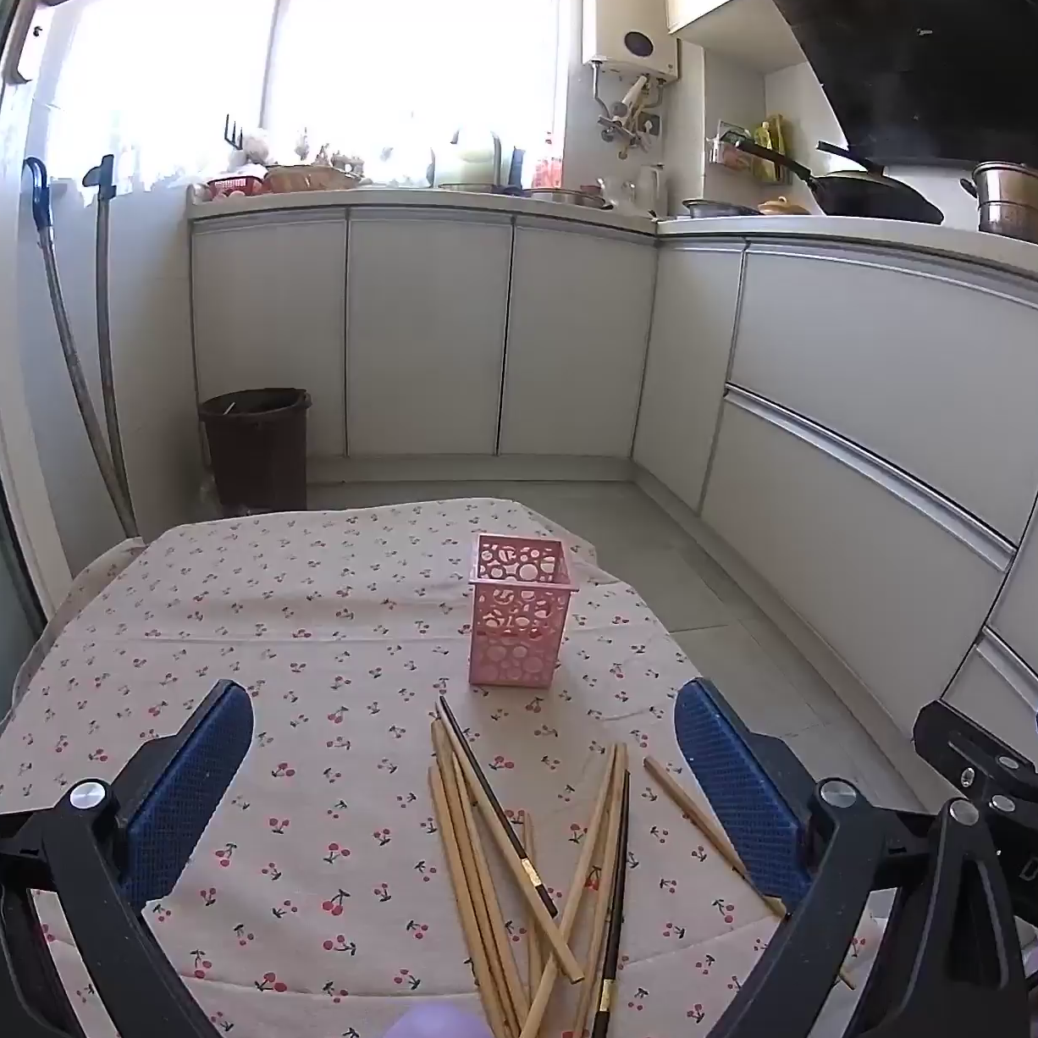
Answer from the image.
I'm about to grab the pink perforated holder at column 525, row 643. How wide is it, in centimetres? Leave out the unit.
6.9
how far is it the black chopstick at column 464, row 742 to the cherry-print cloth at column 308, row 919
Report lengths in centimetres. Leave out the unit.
16.9
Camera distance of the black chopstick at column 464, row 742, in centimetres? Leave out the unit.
35.6
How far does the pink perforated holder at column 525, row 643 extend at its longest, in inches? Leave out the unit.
4.8
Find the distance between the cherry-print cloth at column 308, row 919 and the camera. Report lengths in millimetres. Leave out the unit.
226
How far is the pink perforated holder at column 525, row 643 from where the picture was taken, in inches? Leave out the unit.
15.3
